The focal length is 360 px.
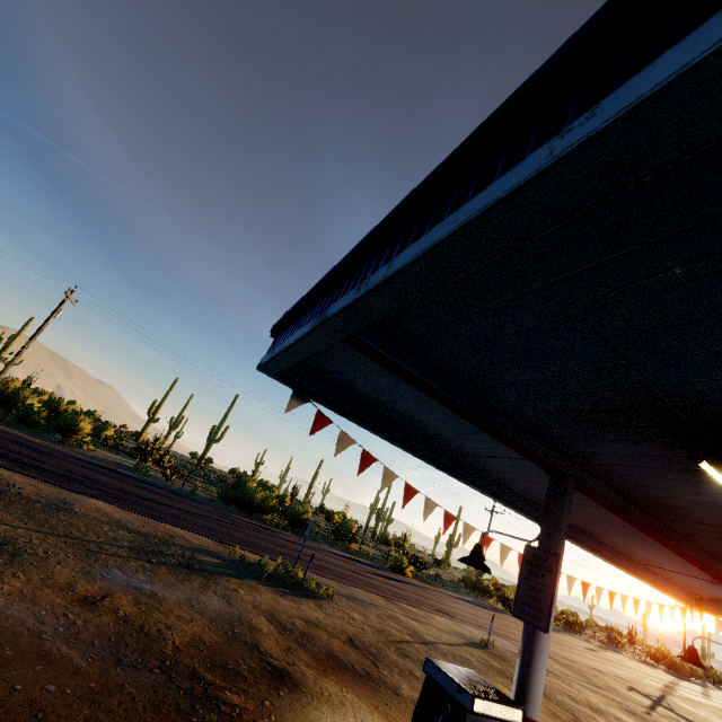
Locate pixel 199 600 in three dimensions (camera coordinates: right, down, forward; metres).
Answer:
(-3.16, 4.68, 7.05)

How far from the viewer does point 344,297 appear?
302 cm

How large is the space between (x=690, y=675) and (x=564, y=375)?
207 feet

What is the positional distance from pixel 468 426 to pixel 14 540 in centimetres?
794

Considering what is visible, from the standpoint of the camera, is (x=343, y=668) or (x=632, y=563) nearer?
(x=343, y=668)

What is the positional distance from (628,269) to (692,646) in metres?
9.80

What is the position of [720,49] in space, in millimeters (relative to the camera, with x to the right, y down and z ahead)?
(932, -809, 937)

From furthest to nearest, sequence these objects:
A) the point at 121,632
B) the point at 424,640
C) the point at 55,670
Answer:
the point at 424,640 > the point at 121,632 > the point at 55,670

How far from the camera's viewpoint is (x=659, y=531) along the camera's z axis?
17.4 feet

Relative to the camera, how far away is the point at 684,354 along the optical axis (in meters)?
2.32

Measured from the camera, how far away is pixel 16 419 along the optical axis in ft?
61.9

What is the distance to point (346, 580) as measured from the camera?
47.5ft

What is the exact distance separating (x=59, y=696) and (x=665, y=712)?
23575mm

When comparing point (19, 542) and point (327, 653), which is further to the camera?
point (327, 653)

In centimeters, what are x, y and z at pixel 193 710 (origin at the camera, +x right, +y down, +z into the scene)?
(-196, 409, 423)

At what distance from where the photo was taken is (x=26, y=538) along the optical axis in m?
6.54

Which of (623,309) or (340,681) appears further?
(340,681)

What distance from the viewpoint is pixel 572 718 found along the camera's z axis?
993cm

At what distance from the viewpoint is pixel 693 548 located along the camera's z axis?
569 centimetres

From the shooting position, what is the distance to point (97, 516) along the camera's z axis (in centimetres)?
938

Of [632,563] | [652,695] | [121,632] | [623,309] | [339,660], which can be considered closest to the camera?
[623,309]

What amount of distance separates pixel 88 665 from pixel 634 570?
11034 millimetres

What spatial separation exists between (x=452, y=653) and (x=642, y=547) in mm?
6863
